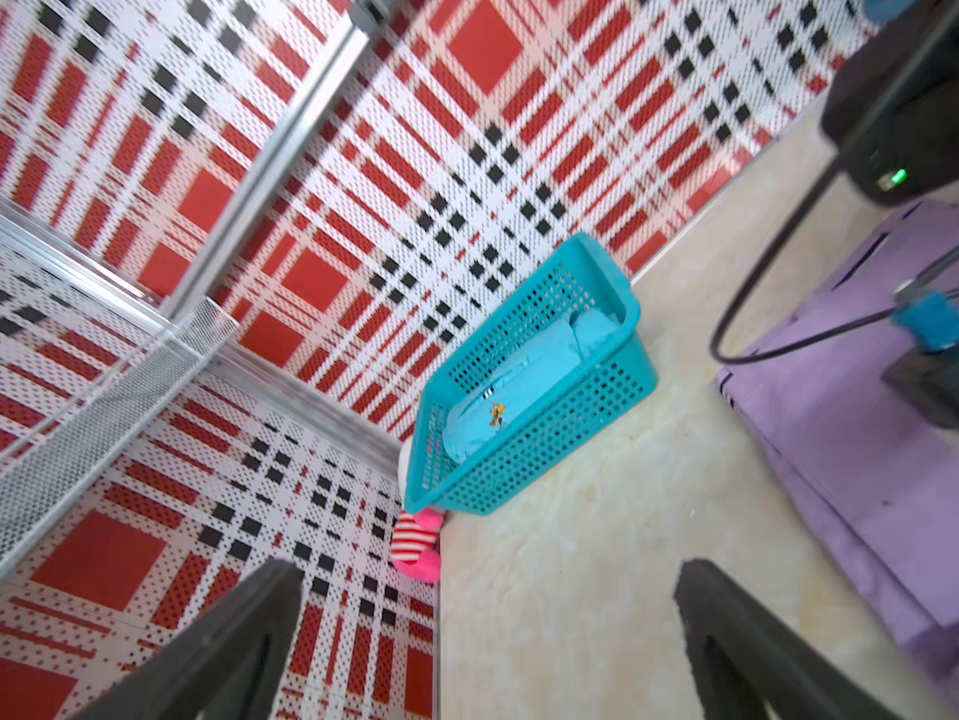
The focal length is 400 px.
With respect to the basket at (554, 436), the pants at (896, 486) is positioned to the right in the frame.
the pants at (896, 486) is the destination; in depth from the camera, the basket at (554, 436) goes closer
